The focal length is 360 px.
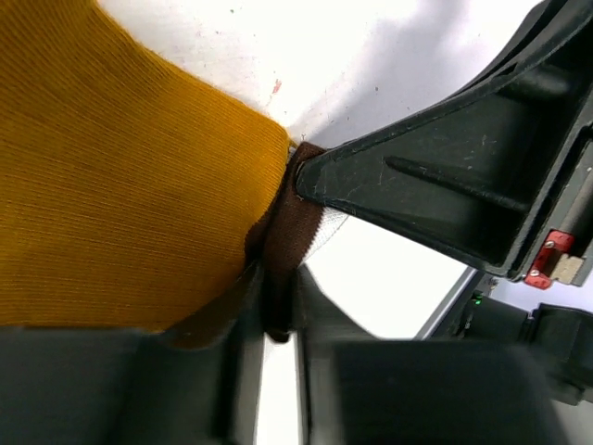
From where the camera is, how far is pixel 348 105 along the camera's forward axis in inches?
6.90

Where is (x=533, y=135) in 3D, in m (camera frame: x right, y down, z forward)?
(0.082, -0.031, 0.123)

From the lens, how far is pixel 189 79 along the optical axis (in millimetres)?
110

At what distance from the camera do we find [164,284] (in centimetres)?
12.1

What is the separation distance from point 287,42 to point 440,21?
0.137 m

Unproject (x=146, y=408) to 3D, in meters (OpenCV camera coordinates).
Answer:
(-0.016, 0.020, 0.040)

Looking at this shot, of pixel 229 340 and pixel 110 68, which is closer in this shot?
pixel 229 340

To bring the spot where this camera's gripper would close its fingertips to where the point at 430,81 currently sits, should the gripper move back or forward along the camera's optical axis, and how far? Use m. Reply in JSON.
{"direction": "forward", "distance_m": 0.082}

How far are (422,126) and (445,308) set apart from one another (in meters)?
0.308

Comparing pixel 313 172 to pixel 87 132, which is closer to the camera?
pixel 87 132

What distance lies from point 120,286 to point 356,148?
0.300 feet

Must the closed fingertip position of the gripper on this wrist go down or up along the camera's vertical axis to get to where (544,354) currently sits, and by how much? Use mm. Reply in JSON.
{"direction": "down", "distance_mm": 109}

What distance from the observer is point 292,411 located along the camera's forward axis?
0.209 m

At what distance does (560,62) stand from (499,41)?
23.8cm

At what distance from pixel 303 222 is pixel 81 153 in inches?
3.26

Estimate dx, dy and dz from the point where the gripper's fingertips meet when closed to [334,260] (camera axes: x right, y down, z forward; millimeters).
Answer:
(28, 2, 51)

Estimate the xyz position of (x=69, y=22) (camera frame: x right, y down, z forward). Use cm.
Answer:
(-5.3, -4.7, 8.4)

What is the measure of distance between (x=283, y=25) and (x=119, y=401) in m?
0.135

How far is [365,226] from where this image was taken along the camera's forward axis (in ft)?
0.710

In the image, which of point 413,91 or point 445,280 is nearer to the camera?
point 413,91

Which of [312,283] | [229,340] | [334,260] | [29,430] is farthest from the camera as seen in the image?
[334,260]

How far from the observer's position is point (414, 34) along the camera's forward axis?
20.3cm

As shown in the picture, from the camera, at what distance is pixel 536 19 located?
13.3 cm

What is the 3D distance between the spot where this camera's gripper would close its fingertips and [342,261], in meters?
0.067

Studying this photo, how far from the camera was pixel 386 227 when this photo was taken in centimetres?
13.6

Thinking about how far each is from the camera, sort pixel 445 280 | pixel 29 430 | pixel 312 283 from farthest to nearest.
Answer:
1. pixel 445 280
2. pixel 312 283
3. pixel 29 430

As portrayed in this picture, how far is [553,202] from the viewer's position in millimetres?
111
